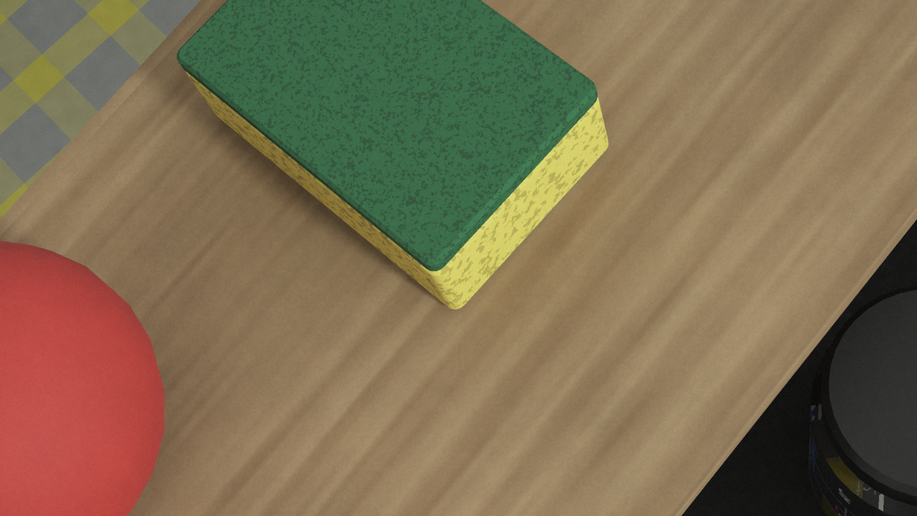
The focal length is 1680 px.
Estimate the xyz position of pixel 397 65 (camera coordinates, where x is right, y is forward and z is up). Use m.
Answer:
(-0.016, 0.429, 0.049)

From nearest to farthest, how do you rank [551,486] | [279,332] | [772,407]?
[551,486] → [279,332] → [772,407]

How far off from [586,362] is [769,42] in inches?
3.98

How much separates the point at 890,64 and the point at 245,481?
200 millimetres

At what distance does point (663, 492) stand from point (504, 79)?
11.0cm

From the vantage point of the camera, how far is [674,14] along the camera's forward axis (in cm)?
45.9

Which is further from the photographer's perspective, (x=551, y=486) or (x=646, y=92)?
(x=646, y=92)

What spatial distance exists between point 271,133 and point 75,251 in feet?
0.248

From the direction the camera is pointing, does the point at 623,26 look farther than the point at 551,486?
Yes

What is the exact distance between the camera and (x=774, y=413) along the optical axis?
0.568 metres

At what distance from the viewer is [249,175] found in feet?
1.524

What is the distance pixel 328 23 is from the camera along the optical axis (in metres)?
0.437

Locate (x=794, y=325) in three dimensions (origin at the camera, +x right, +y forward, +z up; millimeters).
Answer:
(84, 421, -17)

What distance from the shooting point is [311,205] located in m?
0.458

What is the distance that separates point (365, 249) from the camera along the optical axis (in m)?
0.450

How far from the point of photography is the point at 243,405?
44.0 cm

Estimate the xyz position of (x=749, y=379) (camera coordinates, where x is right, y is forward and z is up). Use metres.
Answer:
(0.072, 0.418, -0.030)

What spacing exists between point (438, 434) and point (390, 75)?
92 millimetres

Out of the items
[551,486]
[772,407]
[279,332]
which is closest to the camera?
[551,486]

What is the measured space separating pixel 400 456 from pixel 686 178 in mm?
104

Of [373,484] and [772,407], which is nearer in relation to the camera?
[373,484]

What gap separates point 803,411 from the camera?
567 mm

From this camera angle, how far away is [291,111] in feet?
1.408
